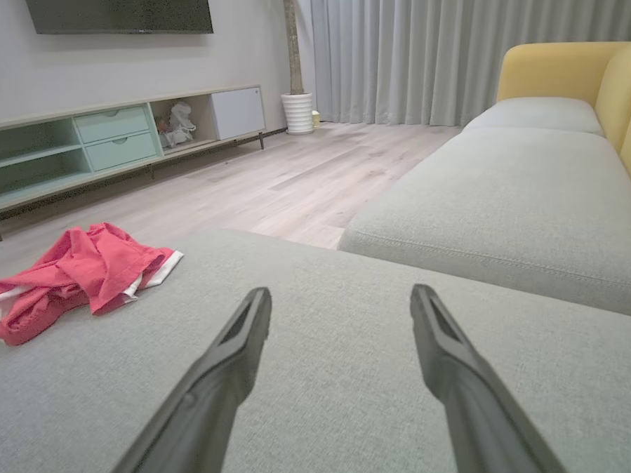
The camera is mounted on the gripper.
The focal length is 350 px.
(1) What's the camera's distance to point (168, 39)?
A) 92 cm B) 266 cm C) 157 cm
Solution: B
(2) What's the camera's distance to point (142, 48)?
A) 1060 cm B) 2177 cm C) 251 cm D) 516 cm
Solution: C
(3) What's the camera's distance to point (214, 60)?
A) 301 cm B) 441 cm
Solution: A
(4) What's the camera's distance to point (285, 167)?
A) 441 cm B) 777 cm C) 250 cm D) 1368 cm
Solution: C
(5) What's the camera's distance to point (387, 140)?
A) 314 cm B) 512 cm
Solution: A
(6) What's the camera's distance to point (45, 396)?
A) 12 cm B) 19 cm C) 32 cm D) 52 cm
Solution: C
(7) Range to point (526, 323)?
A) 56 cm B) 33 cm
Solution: B
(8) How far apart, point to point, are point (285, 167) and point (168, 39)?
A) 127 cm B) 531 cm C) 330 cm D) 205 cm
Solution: A
